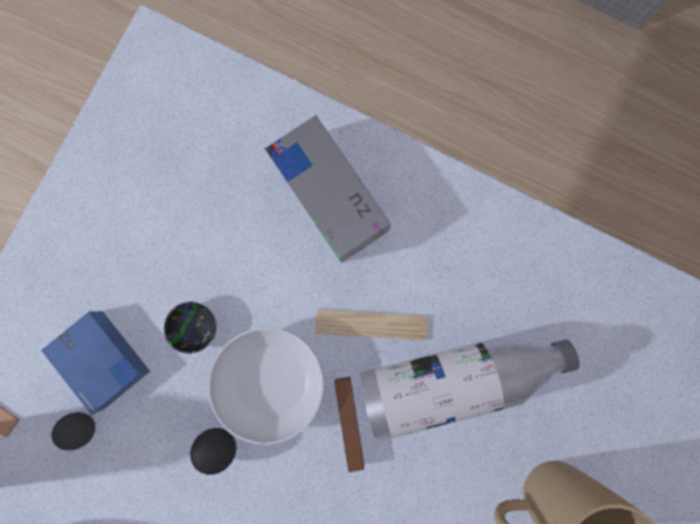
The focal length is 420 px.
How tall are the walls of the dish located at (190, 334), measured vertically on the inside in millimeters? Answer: 15
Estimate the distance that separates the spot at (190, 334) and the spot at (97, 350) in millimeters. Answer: 87
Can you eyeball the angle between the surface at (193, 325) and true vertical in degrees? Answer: 90
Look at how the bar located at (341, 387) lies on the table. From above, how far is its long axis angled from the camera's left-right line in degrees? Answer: 81
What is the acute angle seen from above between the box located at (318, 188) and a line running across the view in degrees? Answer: 56
